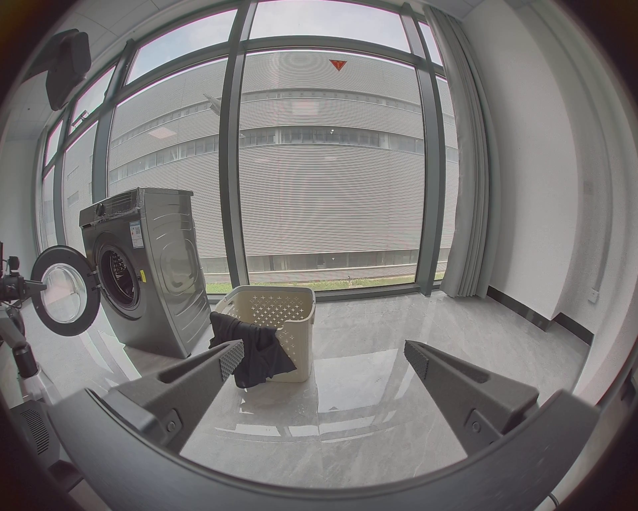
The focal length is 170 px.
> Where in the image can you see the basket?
[279, 307]
